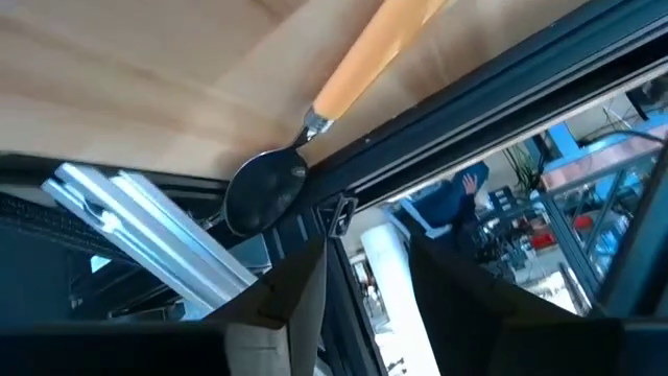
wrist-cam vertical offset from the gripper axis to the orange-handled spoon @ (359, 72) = 0.052 meters up
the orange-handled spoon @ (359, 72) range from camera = 0.119 meters
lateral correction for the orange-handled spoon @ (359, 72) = 0.002 meters to the left
